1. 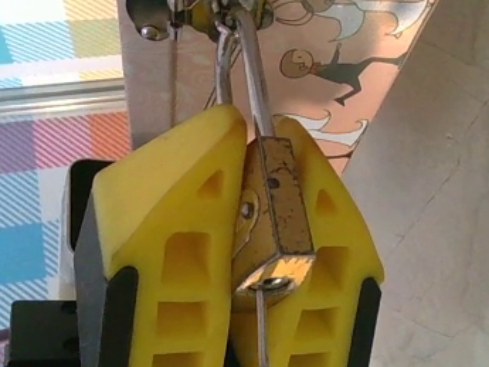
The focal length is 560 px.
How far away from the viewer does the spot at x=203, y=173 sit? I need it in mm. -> That's 106 millimeters.
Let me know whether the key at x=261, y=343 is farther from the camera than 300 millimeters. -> Nope.
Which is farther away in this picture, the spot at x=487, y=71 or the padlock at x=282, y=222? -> It's the spot at x=487, y=71.
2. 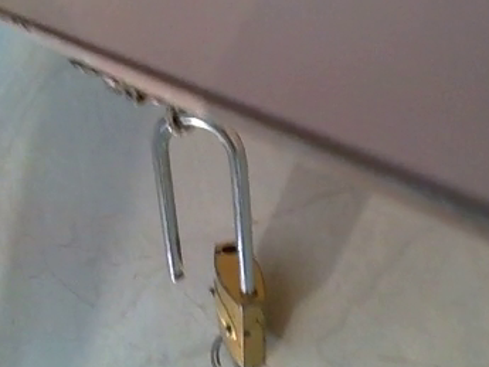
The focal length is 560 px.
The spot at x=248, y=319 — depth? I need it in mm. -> It's roughly 161 millimeters from the lens.
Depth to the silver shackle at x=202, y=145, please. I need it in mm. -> It's roughly 217 millimeters from the lens.
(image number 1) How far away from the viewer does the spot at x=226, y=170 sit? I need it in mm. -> Roughly 107 millimeters.
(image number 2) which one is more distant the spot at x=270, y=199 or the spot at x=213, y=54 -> The farther one is the spot at x=270, y=199.
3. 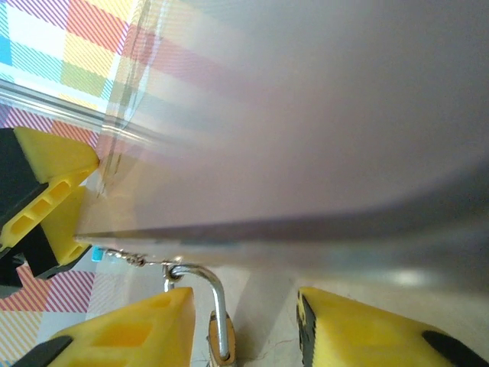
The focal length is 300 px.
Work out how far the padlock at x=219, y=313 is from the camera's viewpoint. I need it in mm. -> Roughly 150 millimeters.
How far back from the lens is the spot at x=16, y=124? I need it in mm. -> 690 millimeters.
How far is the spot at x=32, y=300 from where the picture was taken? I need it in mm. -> It's about 620 millimeters away.
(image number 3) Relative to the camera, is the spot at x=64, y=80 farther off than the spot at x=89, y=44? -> Yep.
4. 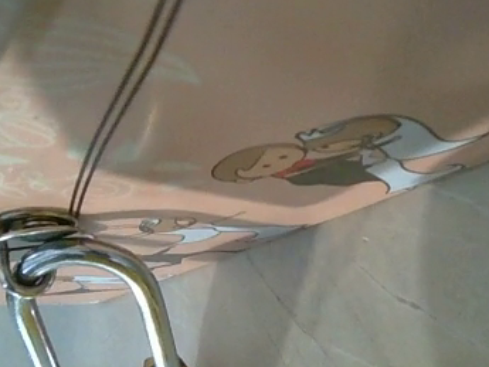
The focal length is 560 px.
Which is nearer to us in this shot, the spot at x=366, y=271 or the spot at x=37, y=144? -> The spot at x=37, y=144 is closer.
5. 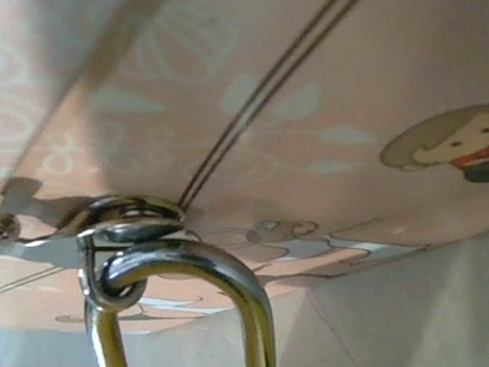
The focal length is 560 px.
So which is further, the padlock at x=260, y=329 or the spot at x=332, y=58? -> Probably the padlock at x=260, y=329.
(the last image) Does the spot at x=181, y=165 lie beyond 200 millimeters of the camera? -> Nope.
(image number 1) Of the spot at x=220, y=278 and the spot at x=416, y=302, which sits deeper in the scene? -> The spot at x=416, y=302.
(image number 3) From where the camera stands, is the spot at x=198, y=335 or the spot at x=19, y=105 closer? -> The spot at x=198, y=335 is nearer.
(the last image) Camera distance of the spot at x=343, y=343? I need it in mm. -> 110 millimeters.
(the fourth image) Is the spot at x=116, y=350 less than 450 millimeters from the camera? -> Yep.
